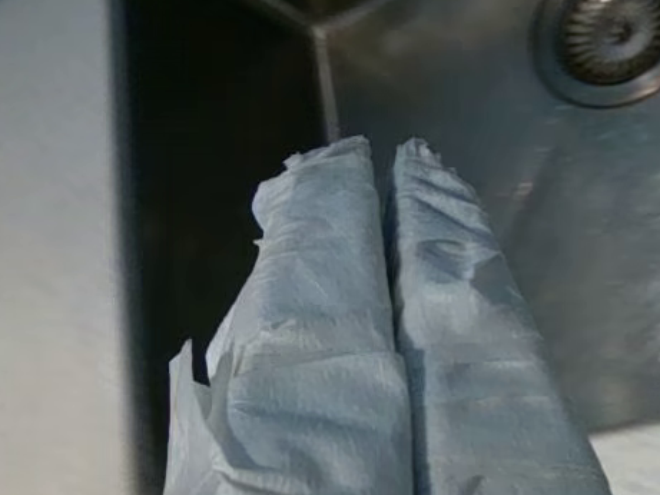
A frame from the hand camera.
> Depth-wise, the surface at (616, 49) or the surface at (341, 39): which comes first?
the surface at (616, 49)
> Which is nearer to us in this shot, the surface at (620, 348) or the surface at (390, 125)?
the surface at (620, 348)
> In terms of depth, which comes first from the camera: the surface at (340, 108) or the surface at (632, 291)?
the surface at (632, 291)
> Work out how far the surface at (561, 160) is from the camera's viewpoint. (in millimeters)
621 millimeters
